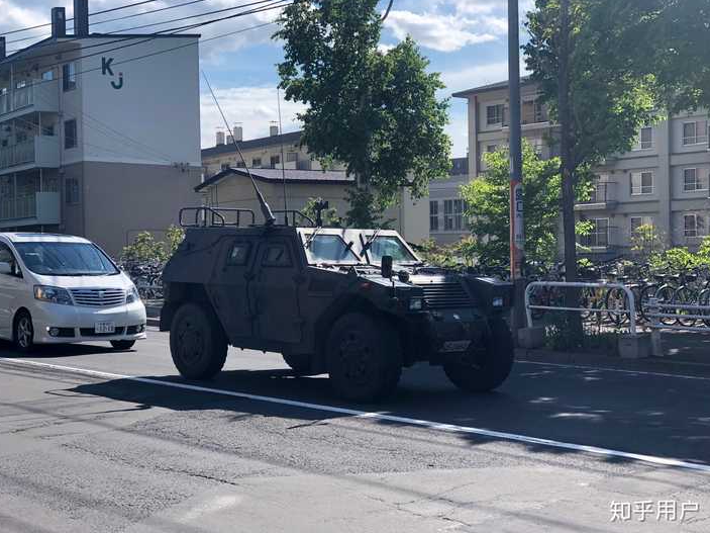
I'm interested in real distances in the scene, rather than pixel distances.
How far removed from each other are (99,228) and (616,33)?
32.9 m

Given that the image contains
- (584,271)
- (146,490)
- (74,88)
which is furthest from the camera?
(74,88)

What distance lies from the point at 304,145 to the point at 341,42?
2.91m

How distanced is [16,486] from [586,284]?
29.8 ft

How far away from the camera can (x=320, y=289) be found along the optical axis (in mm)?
10892

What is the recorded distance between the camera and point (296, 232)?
38.0 feet

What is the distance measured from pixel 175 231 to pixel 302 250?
25021 millimetres

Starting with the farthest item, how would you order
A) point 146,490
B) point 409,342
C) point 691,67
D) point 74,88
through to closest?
point 74,88, point 691,67, point 409,342, point 146,490

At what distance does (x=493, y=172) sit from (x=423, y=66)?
3.96 m

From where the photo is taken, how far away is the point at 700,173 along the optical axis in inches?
2073

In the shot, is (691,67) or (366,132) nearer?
(691,67)

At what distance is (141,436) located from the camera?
8.83 m

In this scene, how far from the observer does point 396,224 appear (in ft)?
174

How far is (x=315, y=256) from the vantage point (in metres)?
11.5

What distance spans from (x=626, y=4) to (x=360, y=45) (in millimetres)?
11514

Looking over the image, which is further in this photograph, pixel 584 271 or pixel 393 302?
pixel 584 271

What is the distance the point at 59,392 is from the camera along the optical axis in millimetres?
11461

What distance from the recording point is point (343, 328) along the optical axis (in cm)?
1049

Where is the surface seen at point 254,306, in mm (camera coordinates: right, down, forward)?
(-1152, 461, 11745)

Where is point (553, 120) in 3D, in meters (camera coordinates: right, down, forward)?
(3.78, -2.76, 19.53)

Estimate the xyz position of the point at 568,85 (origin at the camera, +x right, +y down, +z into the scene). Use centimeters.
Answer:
(353, -300, 1707)

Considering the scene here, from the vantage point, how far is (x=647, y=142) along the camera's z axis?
2144 inches

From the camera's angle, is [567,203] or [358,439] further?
[567,203]
